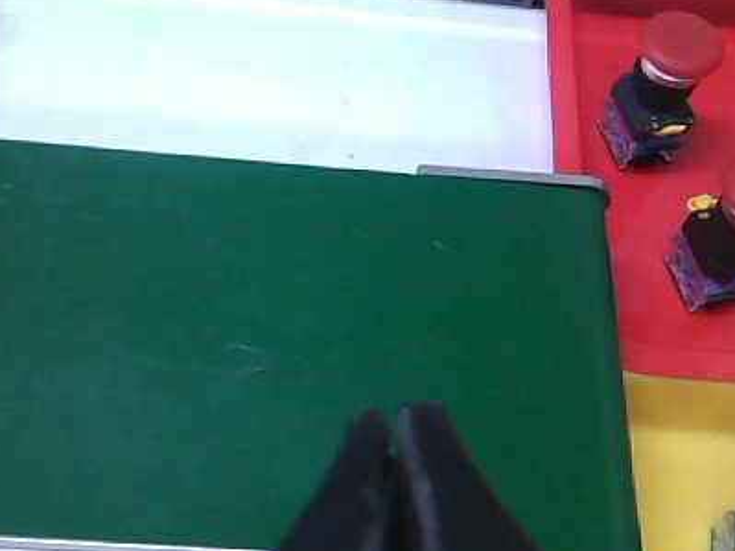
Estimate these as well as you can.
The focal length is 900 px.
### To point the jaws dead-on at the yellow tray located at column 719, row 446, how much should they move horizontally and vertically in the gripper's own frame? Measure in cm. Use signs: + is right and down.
(13.2, 14.6)

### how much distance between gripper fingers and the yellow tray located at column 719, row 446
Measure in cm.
30.1

